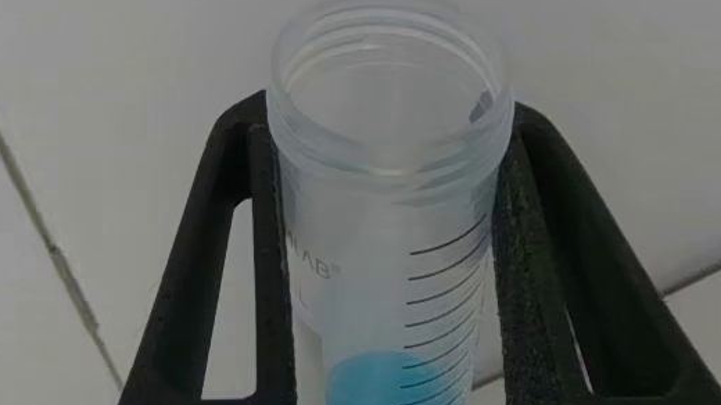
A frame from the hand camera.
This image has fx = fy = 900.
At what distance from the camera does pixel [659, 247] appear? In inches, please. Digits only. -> 21
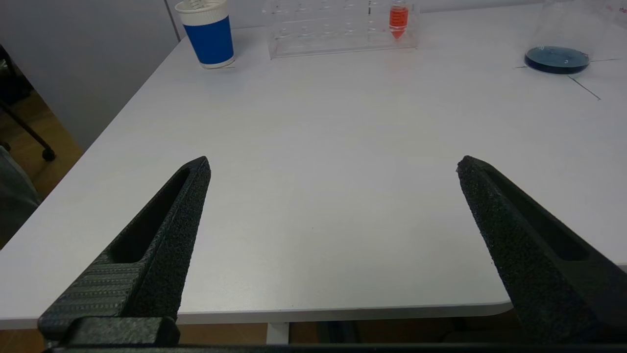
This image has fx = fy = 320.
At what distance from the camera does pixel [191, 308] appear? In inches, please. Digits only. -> 9
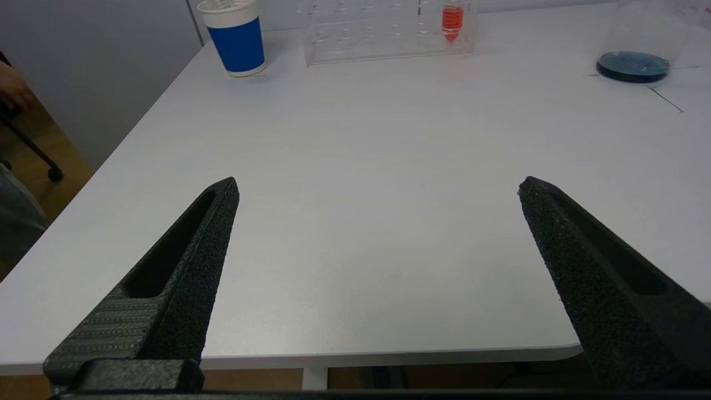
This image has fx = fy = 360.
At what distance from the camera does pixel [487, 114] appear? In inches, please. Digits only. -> 15
